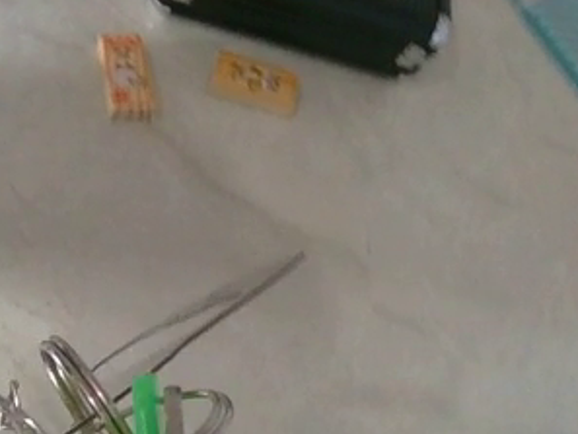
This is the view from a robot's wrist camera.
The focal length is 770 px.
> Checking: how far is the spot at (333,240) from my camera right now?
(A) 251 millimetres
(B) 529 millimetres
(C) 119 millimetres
B
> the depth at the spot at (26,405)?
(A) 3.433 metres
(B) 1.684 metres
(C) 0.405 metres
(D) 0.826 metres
C
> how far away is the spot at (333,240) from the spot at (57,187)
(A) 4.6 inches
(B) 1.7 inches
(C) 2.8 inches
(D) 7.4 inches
D
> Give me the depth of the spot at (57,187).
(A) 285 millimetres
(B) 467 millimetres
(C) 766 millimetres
B
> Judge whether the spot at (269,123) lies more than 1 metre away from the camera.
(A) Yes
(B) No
B
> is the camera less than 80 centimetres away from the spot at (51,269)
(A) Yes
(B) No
A
